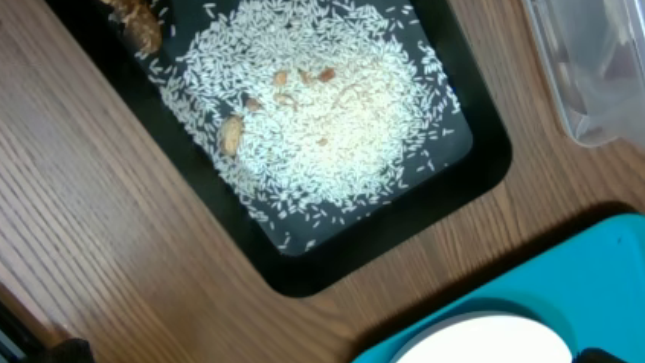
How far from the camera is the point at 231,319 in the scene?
38.3cm

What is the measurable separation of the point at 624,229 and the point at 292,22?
1.038 ft

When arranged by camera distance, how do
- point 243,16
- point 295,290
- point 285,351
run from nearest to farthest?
point 243,16
point 295,290
point 285,351

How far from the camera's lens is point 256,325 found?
0.389 m

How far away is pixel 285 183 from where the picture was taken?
347 millimetres

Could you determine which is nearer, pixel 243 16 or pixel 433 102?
pixel 243 16

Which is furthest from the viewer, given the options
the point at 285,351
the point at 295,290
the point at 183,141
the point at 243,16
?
the point at 285,351

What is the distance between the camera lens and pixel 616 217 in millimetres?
385

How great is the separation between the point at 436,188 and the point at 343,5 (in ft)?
0.465

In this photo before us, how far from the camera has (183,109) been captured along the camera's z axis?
0.318 metres

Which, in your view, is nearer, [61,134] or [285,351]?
[61,134]

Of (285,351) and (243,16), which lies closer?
(243,16)

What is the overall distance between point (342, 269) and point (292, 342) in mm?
91

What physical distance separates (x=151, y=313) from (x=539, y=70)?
0.332 meters

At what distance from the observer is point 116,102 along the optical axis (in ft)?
1.028

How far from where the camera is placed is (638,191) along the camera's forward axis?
394 millimetres

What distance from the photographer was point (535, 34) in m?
0.334

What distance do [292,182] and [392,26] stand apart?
0.123m

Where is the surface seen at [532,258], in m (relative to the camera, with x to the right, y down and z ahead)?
(0.169, 0.062, 0.390)

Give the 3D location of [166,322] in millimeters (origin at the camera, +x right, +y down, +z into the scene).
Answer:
(-118, 107, 376)

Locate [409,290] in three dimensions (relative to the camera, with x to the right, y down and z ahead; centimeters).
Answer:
(7.1, 8.8, 39.8)

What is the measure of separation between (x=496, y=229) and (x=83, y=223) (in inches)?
11.98

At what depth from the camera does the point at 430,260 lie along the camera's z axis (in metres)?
0.390
